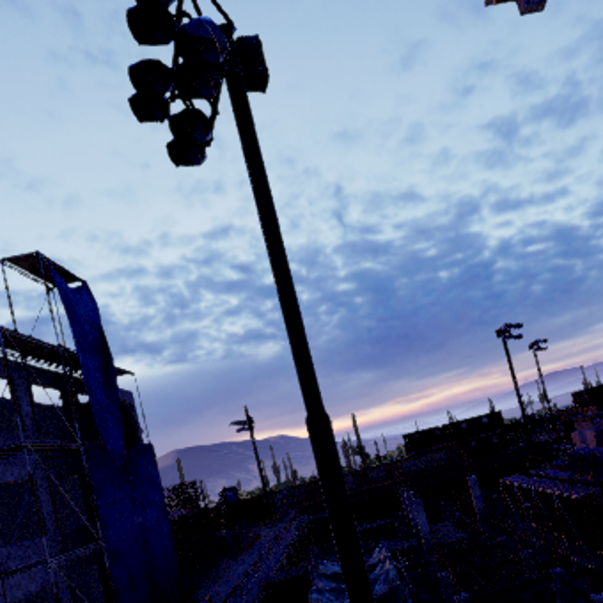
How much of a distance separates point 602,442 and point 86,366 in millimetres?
30919

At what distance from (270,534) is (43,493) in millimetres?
25751

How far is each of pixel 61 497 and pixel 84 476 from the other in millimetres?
6963

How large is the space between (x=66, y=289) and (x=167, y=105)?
714 inches

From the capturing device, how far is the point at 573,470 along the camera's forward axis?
3258 centimetres

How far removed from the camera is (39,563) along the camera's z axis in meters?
19.0

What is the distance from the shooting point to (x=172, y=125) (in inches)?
364

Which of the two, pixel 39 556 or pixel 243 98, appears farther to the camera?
pixel 39 556

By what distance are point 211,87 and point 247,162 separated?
38.6 inches

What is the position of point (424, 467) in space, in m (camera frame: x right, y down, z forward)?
(15.28, 20.48, 66.35)

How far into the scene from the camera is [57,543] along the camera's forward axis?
22.3m

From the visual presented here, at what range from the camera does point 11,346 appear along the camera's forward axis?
75.2 feet

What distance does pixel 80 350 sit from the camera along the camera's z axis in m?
25.1

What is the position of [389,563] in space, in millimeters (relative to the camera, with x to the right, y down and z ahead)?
(2518, 7532, 15134)

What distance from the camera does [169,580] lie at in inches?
1068

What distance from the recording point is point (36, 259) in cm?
2610

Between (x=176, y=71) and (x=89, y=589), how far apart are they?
103 feet

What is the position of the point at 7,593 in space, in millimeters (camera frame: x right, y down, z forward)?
(-9518, 9598, 18504)

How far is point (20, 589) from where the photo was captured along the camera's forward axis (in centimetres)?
1916
